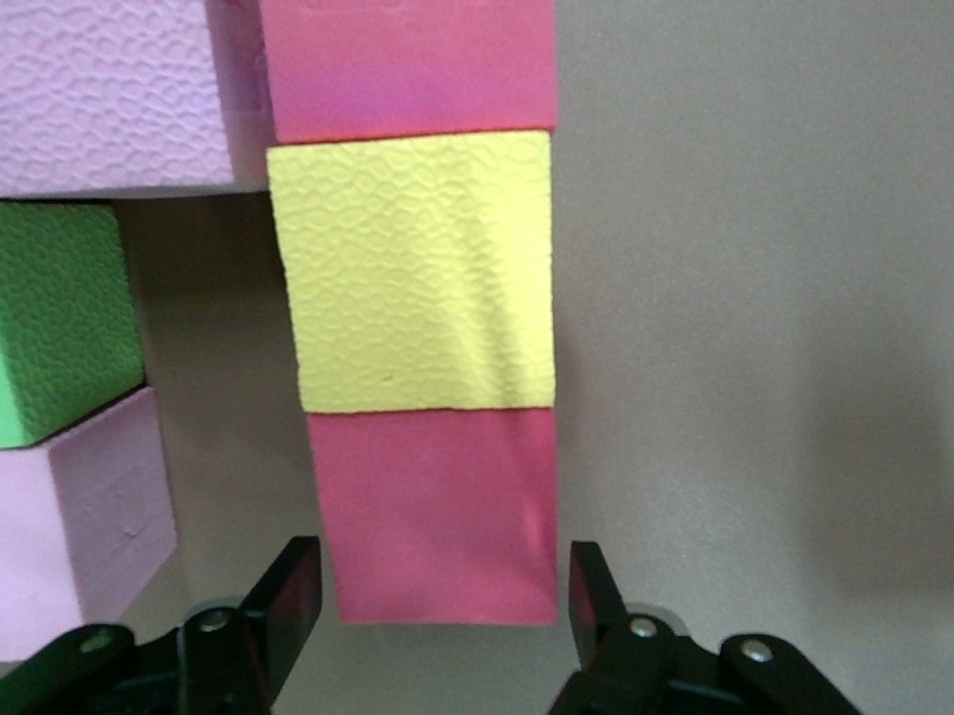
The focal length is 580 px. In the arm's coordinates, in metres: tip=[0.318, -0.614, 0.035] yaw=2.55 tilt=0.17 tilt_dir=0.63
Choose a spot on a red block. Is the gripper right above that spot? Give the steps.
Red block: at (436, 514)
Going straight down, the gripper lands at: (445, 582)
Offset right in the image ≈ 0.001 m
Offset up in the image ≈ 0.029 m
Image right, in the arm's axes = (cos(yaw), sin(yaw)) = (cos(2.55), sin(2.55)) = (-0.830, 0.558)
Image up, in the arm's axes = (-sin(yaw), cos(yaw)) = (-0.558, -0.830)
Move = offset right × image right + offset up × image up = 0.001 × (-0.830, 0.558) + 0.029 × (-0.558, -0.830) = (-0.017, -0.024) m
Goal = tip + move = (0.318, -0.614) + (-0.017, -0.024) = (0.301, -0.638) m
Length of the move = √((-0.017)² + (-0.024)²) = 0.029 m
Lined up (within 0.02 m)? 0.029 ≥ 0.02, so no
